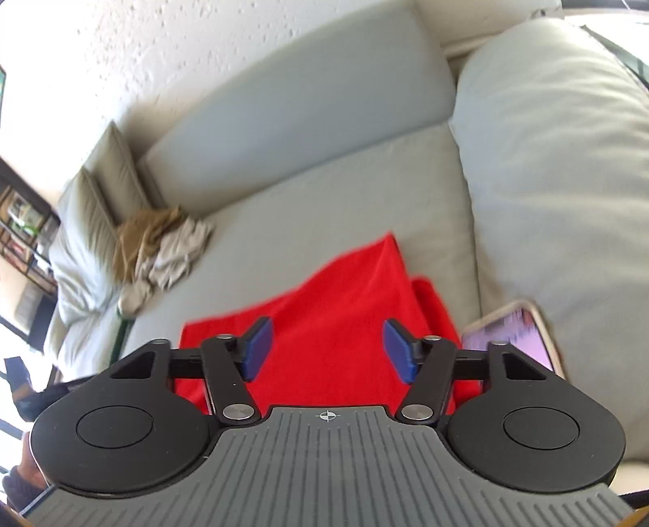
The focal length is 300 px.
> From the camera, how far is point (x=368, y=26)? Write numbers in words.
Forty-three centimetres
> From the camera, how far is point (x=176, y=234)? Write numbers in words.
Seventy centimetres
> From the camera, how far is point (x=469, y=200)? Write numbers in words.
Thirty-eight centimetres
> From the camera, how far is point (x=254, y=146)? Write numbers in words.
Sixty-four centimetres
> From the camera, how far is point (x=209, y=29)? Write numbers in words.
Fifty-three centimetres
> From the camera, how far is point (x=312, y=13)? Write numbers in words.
Fifty centimetres
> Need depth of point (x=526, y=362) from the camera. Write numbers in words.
Seven centimetres
